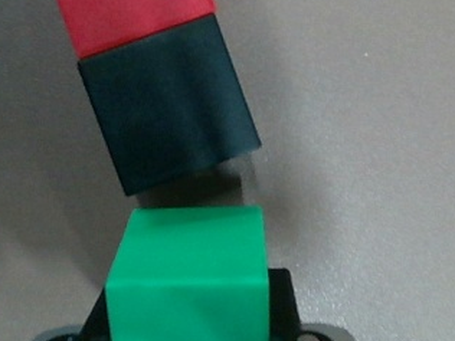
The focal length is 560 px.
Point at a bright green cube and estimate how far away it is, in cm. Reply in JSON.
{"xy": [186, 287], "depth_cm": 11.8}
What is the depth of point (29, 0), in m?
0.162
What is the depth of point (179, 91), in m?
0.128
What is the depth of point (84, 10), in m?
0.126
